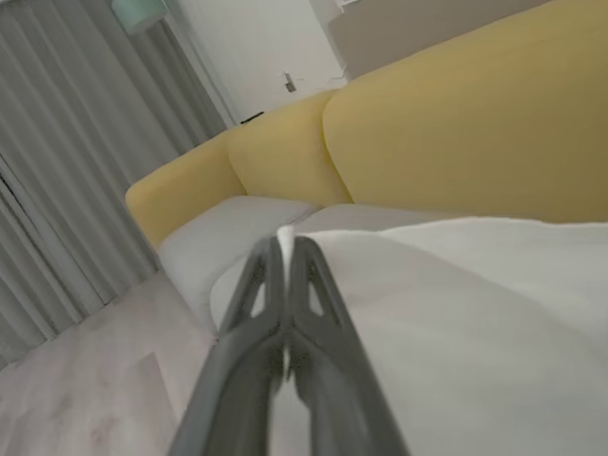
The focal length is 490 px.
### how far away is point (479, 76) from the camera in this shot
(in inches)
36.9

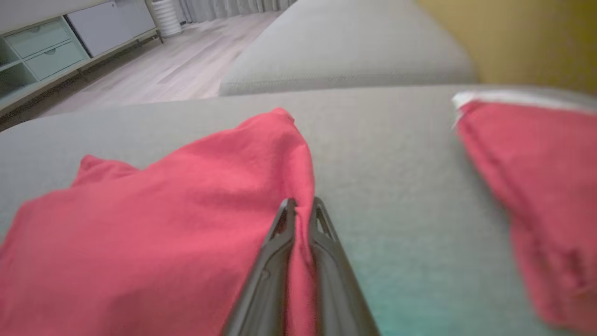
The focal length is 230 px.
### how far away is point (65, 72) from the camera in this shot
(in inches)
63.5

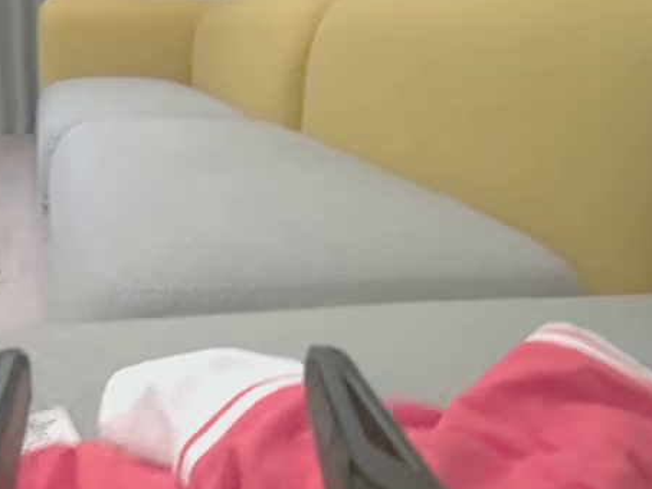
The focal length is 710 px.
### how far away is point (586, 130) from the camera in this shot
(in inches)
35.7

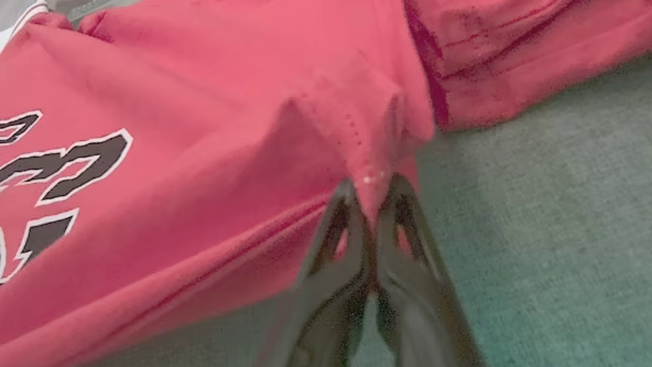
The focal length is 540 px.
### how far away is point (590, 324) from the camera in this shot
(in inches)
5.0

